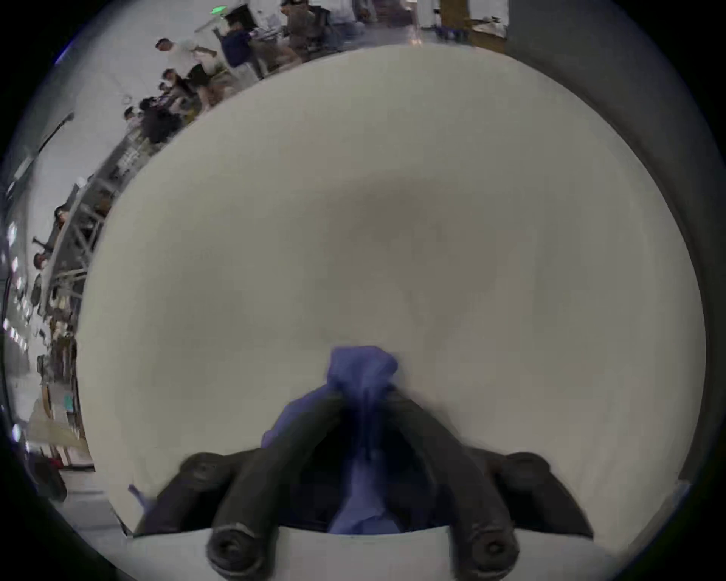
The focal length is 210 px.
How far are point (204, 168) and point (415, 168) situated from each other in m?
0.32

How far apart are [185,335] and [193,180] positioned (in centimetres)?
25.3

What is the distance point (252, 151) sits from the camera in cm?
22.5

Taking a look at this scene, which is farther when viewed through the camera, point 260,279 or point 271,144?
point 271,144

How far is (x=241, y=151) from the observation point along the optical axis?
0.768 feet

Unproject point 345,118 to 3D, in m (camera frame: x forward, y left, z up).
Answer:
(0.209, 0.022, 0.212)

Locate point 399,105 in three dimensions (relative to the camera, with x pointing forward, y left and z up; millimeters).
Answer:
(209, -47, 241)

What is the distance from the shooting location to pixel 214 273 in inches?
7.02

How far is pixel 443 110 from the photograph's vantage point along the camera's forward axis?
0.676ft

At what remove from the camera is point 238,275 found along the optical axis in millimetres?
174

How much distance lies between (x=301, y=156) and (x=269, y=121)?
156 millimetres

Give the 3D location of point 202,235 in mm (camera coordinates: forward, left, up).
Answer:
(194, 180, 63)

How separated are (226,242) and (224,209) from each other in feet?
0.16

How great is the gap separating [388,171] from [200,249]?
212mm

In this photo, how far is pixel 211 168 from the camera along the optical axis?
241mm

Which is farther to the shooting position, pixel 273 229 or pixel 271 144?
pixel 271 144

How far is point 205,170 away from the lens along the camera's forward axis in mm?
245

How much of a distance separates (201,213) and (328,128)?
0.19 metres

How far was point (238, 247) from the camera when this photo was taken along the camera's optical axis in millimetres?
177

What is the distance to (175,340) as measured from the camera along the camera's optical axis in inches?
6.64
